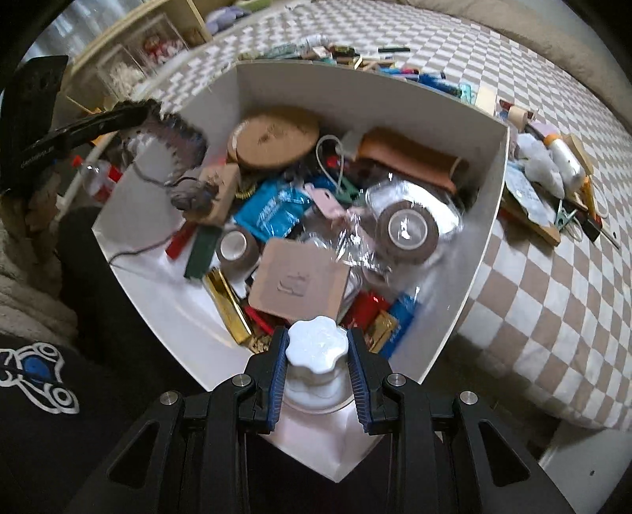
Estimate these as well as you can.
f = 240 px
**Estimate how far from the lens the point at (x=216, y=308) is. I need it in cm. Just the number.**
22.6

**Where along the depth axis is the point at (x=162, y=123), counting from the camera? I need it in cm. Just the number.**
13.1

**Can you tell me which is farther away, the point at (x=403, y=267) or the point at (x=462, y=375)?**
point at (x=462, y=375)

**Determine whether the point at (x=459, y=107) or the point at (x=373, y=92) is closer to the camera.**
point at (x=459, y=107)

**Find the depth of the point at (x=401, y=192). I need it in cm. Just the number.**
19.9

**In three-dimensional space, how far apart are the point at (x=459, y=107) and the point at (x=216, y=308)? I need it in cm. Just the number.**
28.6

